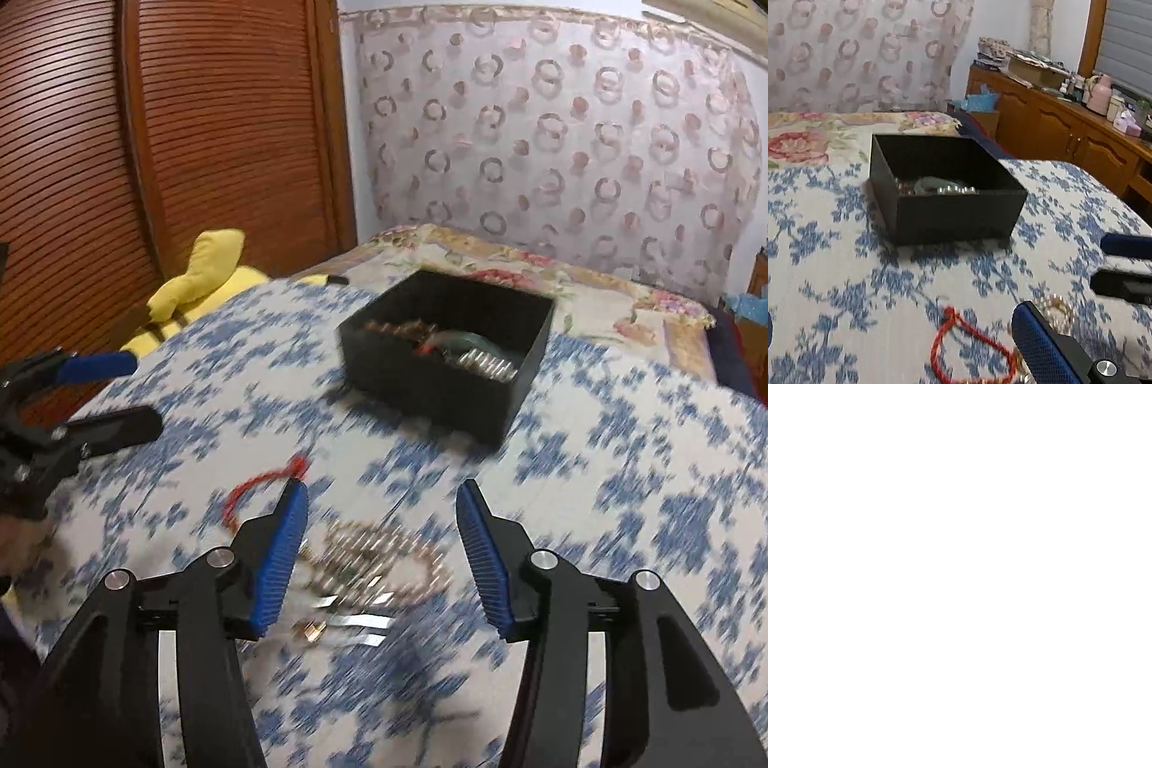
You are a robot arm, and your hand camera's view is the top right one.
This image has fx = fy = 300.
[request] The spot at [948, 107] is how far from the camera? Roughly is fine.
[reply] About 218 centimetres.
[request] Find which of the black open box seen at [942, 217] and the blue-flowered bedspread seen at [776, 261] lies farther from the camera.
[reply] The black open box.
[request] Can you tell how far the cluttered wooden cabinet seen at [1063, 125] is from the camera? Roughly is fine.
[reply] About 160 centimetres.
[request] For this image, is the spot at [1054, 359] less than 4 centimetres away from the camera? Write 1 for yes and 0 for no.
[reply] 0
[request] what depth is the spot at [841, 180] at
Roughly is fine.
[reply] About 33 centimetres.
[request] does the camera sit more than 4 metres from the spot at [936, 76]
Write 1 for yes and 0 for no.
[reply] 0
